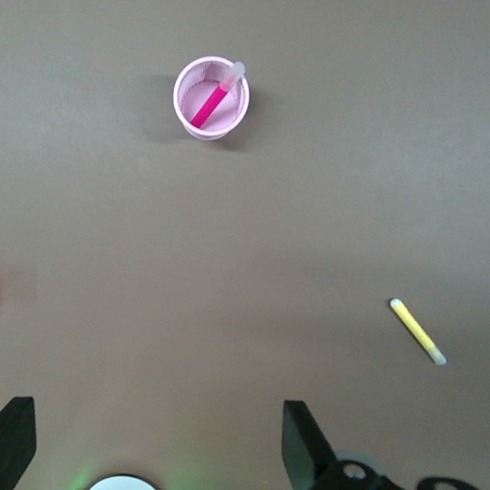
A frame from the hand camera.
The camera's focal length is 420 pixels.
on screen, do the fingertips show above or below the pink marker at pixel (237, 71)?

below

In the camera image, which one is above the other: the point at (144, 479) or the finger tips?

the finger tips

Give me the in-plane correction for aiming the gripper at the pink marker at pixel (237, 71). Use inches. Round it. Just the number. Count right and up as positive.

[3, 10]

